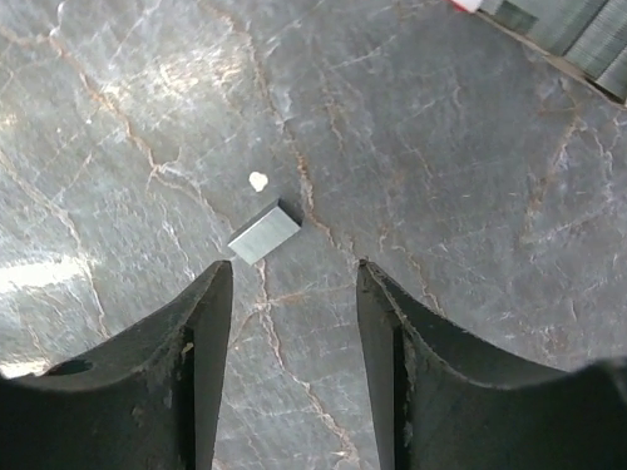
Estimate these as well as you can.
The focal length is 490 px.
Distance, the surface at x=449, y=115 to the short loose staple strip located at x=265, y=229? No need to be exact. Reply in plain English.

I'd say 74 millimetres.

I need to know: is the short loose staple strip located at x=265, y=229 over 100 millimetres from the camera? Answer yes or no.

Yes.

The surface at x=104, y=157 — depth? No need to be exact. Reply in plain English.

Looks like 168 millimetres.

